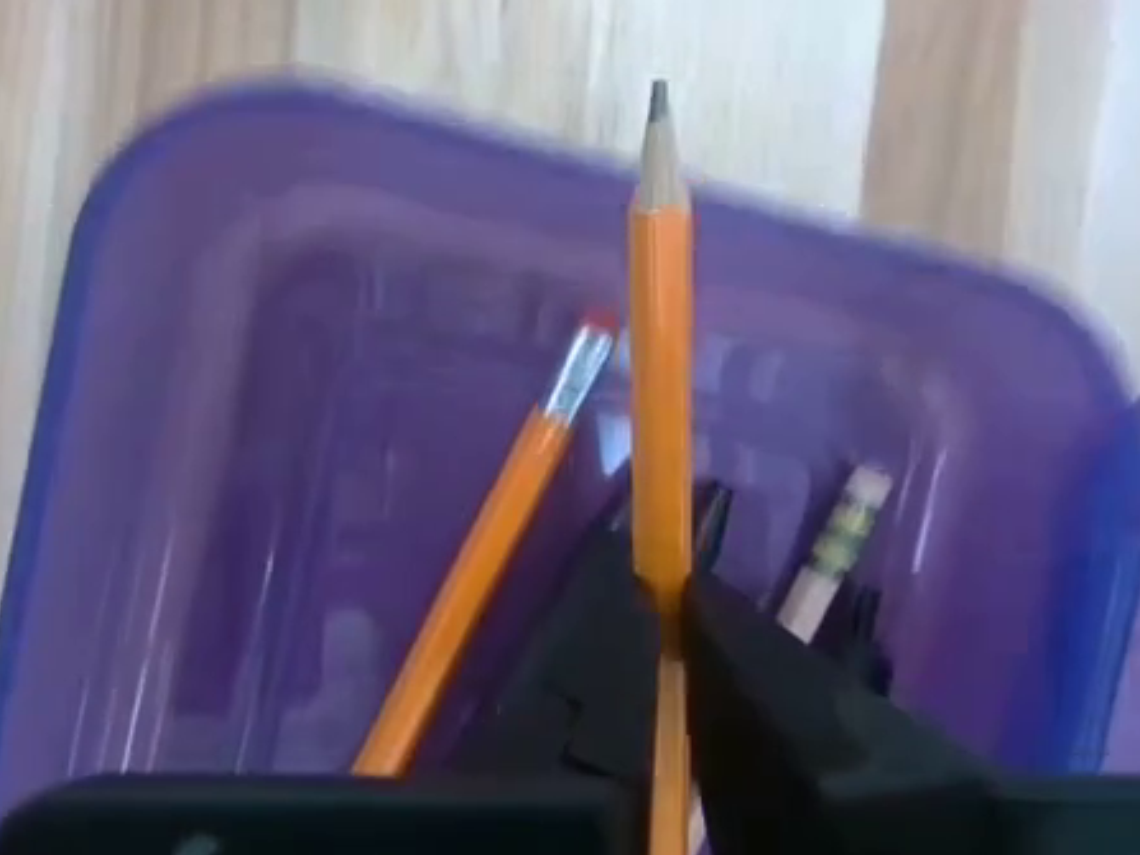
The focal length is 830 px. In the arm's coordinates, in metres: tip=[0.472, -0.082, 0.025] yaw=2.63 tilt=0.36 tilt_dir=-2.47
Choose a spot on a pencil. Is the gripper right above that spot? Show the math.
Pencil: at (541, 437)
Going straight down, the gripper lands at: (616, 568)
Offset right in the image ~ -0.014 m
Offset up in the image ~ 0.022 m
Image right, in the arm's axes = (cos(yaw), sin(yaw)) = (cos(2.63), sin(2.63)) = (-0.872, 0.490)
Image up, in the arm's axes = (-sin(yaw), cos(yaw)) = (-0.490, -0.872)
Move = offset right * image right + offset up * image up = -0.014 * (-0.872, 0.490) + 0.022 * (-0.490, -0.872) = (0.001, -0.026) m
Goal = tip + move = (0.472, -0.082) + (0.001, -0.026) = (0.473, -0.108) m
Length of the move = sqrt(0.001**2 + (-0.026)**2) = 0.026 m
Lined up (within 0.02 m)? 0.026 >= 0.02, so no
